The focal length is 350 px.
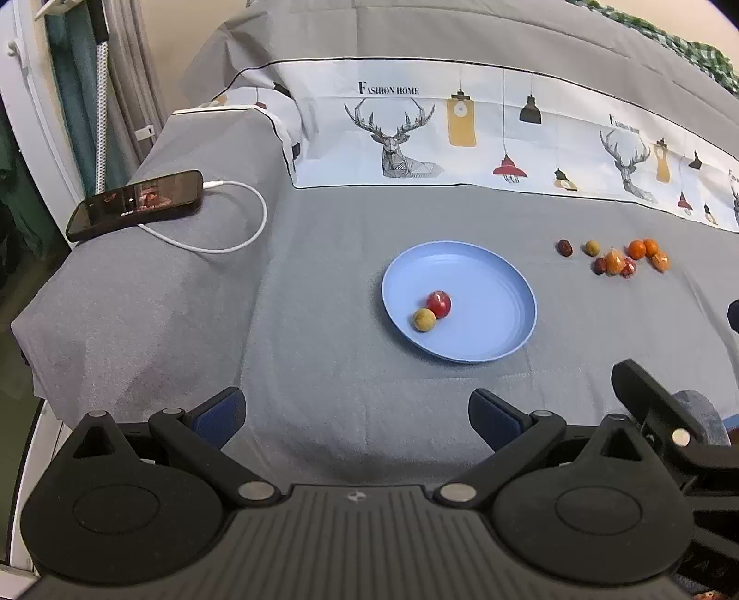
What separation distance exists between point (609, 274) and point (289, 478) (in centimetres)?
55.6

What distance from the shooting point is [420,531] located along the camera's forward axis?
4.9 cm

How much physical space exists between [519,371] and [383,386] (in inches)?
6.28

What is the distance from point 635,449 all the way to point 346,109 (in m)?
0.720

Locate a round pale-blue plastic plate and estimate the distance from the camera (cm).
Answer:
(490, 342), 38.3 cm

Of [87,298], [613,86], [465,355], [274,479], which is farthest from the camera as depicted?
[613,86]

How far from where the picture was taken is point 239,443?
1.044 feet

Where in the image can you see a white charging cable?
[263, 223]

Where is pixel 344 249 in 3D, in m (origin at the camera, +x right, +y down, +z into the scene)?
(-0.023, -0.085, 0.498)

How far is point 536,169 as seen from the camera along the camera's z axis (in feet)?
2.099

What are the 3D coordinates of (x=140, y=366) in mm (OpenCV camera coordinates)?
(-165, 44, 218)

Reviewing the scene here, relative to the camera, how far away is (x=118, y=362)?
0.208 m

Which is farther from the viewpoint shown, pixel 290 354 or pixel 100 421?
pixel 290 354

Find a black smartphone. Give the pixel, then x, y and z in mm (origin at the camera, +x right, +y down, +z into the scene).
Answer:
(136, 203), at (-234, -110, 293)

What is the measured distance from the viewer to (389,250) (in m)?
0.496

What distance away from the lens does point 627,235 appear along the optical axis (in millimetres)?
524

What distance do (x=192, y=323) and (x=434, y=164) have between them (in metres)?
0.563

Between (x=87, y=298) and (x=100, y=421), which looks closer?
(x=100, y=421)

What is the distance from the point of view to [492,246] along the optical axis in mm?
500

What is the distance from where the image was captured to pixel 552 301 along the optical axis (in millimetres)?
428
